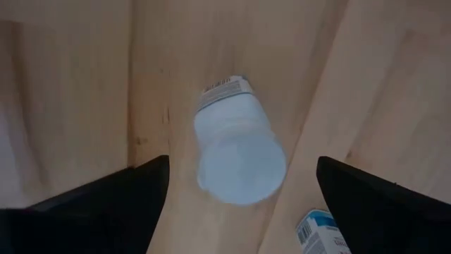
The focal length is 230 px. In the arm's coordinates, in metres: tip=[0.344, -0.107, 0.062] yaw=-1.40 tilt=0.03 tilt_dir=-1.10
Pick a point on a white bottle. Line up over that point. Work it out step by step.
White bottle: pixel (242, 171)
Where the gripper would land: (248, 168)
Error right in the picture ≈ -0.004 m
Error up in the picture ≈ 0.006 m
Picture right, in the arm's axes = (cos(yaw), sin(yaw)) = (cos(-1.40), sin(-1.40)) = (0.170, -0.985)
Picture up, in the arm's axes = (-sin(yaw), cos(yaw)) = (0.985, 0.170)
Move = error right · picture right + error up · picture up = -0.004 · (0.170, -0.985) + 0.006 · (0.985, 0.170) = (0.005, 0.005) m
Goal = tip + move = (0.344, -0.107) + (0.005, 0.005) = (0.349, -0.102) m
Distance to move = √(0.005² + 0.005²) = 0.007 m
Lined up before the move (within 0.02 m)? 0.007 < 0.02, so yes
